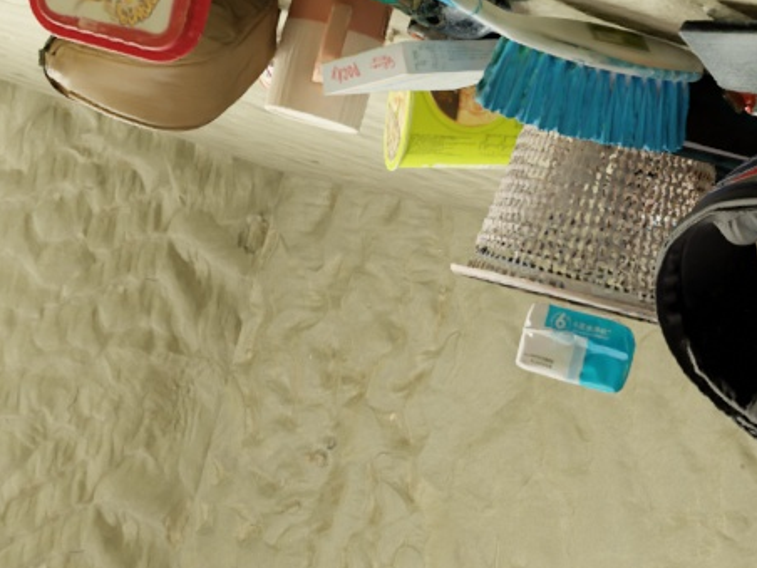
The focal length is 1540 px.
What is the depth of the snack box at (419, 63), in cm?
116.4
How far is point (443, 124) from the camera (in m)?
1.40
